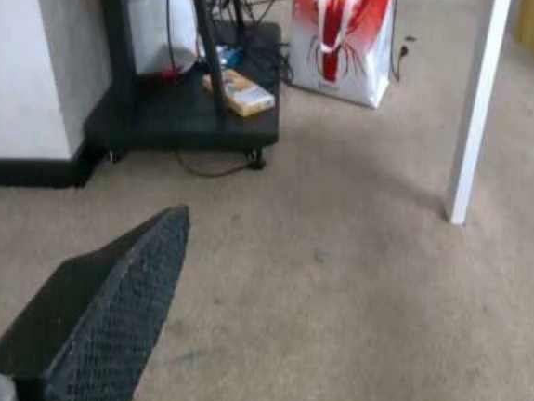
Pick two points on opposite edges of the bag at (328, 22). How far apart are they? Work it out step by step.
Physical size ≈ 28.9 cm
Opposite edges: (293, 20), (392, 26)
Apparent size = √((392 - 293)² + (26 - 20)²) = 99 px
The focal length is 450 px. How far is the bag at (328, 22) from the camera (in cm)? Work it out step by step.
Depth = focal length × physical size / apparent size = 450 × 28.9 / 99 = 131.4 cm
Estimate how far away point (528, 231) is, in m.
0.94
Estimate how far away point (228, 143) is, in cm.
100.2
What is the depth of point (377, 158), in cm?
112.4
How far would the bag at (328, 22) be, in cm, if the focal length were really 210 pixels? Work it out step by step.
Depth = focal length × physical size / apparent size = 210 × 28.9 / 99 = 61.3 cm
